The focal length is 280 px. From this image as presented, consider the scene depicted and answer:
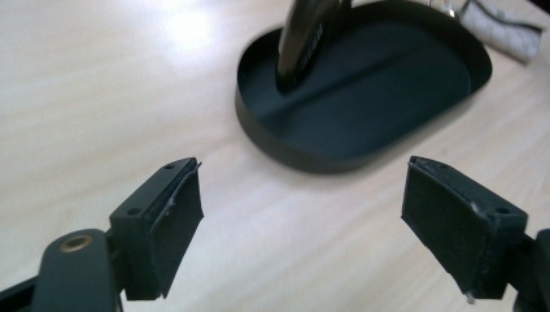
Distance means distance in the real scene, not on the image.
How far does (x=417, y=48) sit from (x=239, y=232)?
303 mm

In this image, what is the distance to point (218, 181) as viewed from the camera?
214mm

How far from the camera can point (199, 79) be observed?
260 mm

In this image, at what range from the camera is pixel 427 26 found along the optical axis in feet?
1.154

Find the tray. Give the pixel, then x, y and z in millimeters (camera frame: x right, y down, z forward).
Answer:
(305, 152), at (22, -3, 203)

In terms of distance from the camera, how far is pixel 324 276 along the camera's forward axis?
7.62 inches

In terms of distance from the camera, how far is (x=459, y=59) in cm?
33.9

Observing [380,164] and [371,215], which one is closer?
[371,215]

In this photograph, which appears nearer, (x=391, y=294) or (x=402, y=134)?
(x=391, y=294)

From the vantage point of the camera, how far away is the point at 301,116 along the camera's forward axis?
25.8 cm

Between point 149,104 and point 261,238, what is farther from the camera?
point 149,104

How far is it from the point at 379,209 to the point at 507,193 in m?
0.133

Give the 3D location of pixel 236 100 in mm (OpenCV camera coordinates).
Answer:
(-32, -46, 235)

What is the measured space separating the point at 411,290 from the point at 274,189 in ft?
0.399

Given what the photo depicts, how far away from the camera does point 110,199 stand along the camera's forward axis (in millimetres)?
195

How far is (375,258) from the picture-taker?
0.206 metres

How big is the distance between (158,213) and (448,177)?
0.260 feet

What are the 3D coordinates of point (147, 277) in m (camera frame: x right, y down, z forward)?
(-0.031, 0.029, 0.067)
